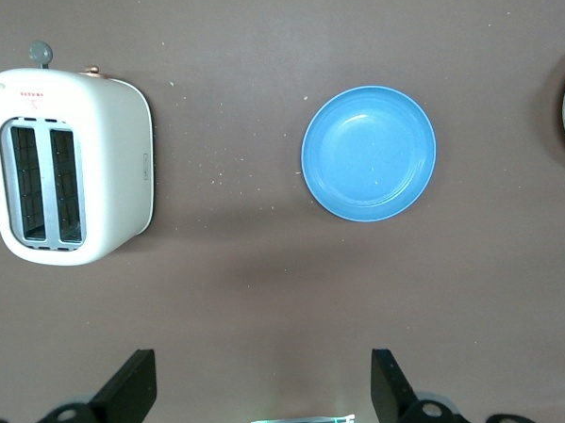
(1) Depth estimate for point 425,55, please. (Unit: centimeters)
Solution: Point 425,55 sits about 52.4 centimeters away.
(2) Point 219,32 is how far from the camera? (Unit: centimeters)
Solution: It's roughly 51.9 centimeters from the lens.
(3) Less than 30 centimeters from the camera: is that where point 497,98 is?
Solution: nope
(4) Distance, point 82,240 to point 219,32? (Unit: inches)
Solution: Roughly 13.1 inches in a straight line.
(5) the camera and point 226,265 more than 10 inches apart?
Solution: yep
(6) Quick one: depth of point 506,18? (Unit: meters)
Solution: It's roughly 0.512 meters from the lens.
